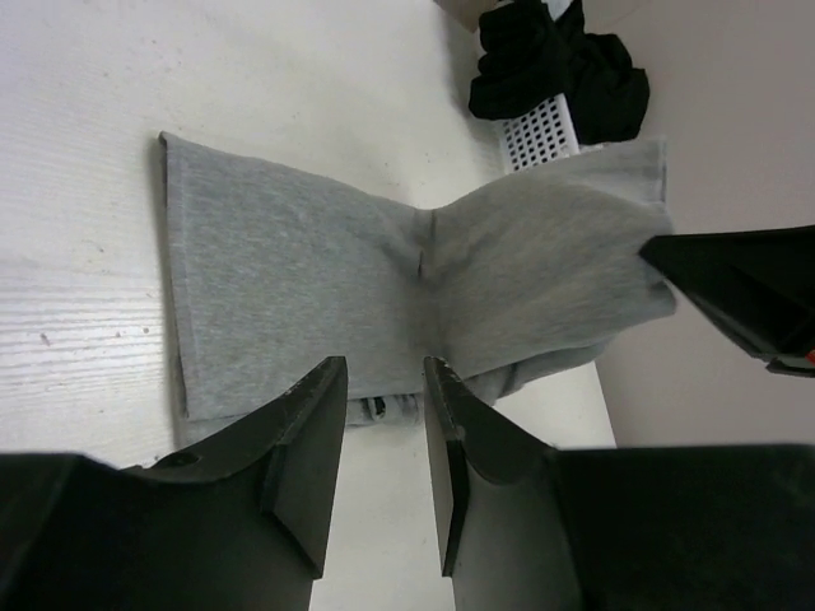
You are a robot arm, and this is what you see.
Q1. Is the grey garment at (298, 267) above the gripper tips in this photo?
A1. yes

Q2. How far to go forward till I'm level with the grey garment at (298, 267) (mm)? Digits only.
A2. 154

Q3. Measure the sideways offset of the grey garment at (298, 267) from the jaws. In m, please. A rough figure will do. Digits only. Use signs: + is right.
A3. -0.06

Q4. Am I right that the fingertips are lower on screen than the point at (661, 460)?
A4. no

